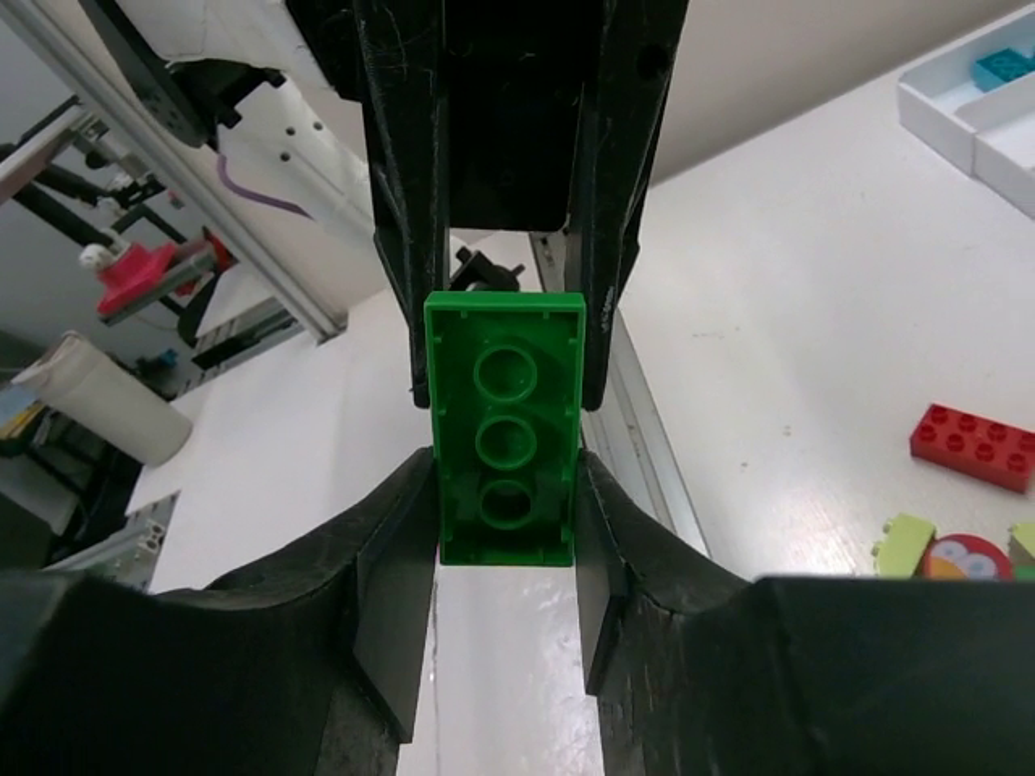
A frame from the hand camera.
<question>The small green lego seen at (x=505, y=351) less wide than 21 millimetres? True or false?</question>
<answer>false</answer>
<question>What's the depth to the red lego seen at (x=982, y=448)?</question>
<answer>370 millimetres</answer>
